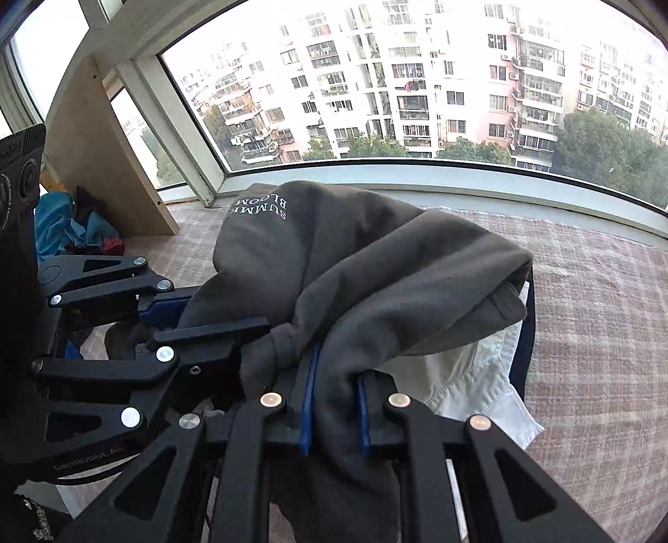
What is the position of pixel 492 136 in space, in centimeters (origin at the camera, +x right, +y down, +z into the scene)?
(20.2, -17.4, 27.1)

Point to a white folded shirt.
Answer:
[469, 381]

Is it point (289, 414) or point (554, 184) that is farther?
point (554, 184)

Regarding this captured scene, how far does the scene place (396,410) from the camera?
7.5cm

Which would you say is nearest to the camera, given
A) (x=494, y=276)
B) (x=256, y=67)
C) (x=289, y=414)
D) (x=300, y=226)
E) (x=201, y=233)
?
(x=289, y=414)

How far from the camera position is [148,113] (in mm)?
306

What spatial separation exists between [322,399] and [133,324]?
108mm

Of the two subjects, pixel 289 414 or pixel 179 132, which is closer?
pixel 289 414

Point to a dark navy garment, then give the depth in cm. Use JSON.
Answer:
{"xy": [524, 350], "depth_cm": 19.2}

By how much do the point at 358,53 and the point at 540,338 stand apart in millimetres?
368

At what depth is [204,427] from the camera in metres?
0.068

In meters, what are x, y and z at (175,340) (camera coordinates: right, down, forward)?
(-0.068, 0.029, 0.098)

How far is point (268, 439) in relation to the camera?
67mm

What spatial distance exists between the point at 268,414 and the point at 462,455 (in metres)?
0.062

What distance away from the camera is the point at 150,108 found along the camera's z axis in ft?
0.995

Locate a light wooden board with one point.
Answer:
(110, 162)

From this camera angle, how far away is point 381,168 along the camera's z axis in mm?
365

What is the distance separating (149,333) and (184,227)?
0.431 metres

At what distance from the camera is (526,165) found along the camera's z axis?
279mm

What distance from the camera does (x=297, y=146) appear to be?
0.387m
